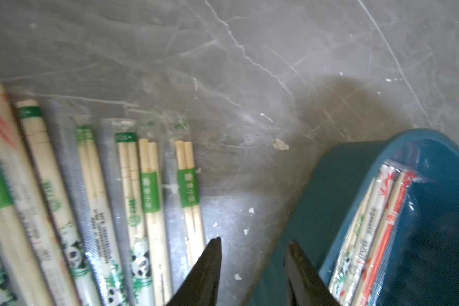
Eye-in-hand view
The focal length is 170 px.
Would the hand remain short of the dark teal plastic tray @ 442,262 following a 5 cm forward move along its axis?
No.
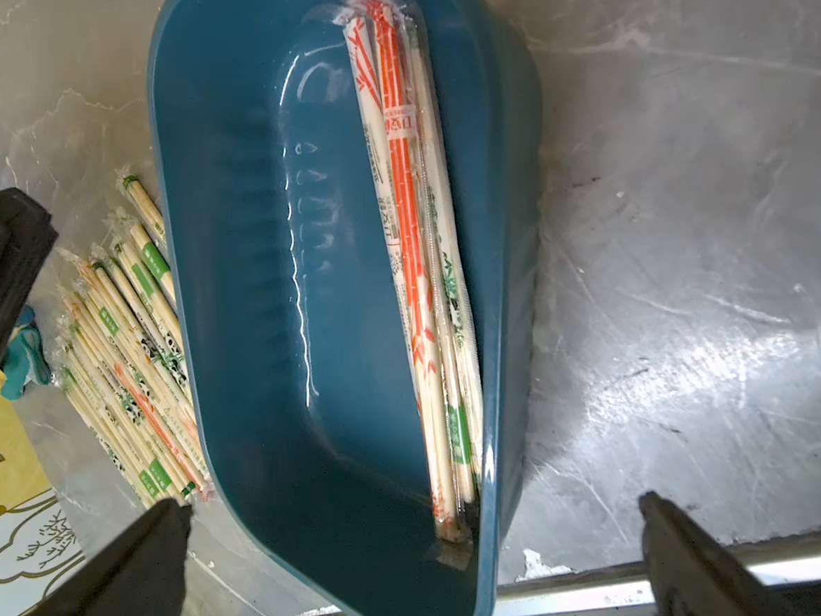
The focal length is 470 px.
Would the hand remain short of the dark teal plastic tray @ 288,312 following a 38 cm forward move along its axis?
No.
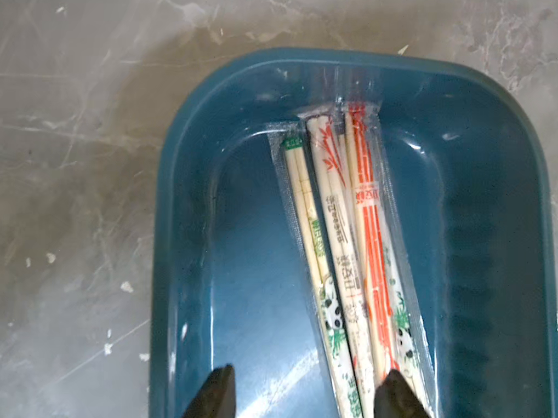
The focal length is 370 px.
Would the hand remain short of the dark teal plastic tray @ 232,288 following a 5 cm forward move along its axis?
Yes.
